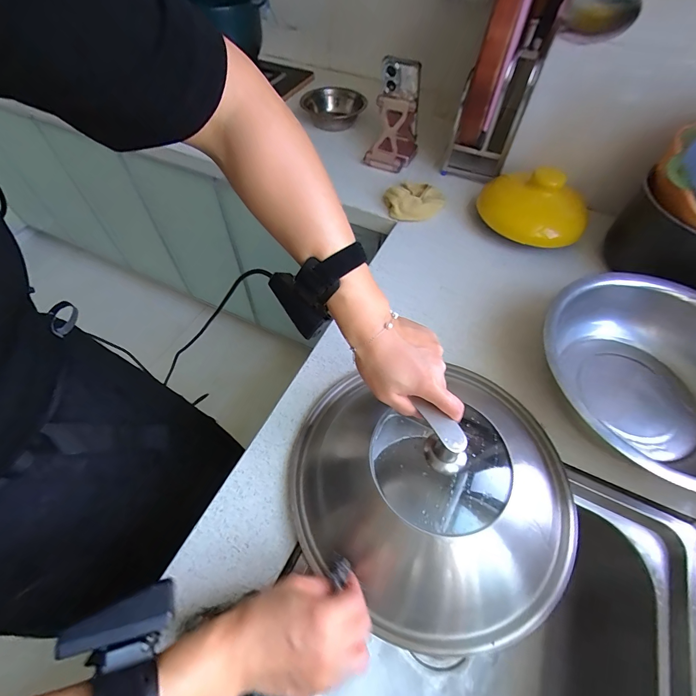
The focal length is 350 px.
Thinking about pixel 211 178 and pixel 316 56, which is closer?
pixel 211 178

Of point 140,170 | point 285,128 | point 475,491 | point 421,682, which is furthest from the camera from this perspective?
point 140,170

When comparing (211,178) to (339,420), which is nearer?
(339,420)

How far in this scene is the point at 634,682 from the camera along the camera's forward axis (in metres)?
0.427

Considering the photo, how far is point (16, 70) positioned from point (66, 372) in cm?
23.9

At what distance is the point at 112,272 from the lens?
1444mm

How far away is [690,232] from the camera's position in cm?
51.0

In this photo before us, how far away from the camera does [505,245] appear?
2.164 ft

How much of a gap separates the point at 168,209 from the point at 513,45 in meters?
0.988

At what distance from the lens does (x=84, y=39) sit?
218mm

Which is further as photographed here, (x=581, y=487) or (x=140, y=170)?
(x=140, y=170)

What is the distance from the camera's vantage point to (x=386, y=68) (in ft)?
2.317

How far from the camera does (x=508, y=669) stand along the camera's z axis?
0.488 meters

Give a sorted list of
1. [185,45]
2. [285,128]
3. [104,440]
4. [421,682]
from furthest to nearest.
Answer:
[421,682]
[104,440]
[285,128]
[185,45]

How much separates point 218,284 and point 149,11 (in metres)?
1.145

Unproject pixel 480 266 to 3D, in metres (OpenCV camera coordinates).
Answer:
(0.238, -0.146, 0.630)

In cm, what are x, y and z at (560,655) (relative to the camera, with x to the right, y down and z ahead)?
(28.8, 41.6, 47.7)

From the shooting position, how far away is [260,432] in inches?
18.24

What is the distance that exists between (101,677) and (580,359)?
631mm

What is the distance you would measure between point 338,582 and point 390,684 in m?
0.293

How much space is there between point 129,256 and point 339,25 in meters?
1.132

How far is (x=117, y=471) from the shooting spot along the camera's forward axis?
1.321 feet

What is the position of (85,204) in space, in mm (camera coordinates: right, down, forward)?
(-957, -523, 1287)
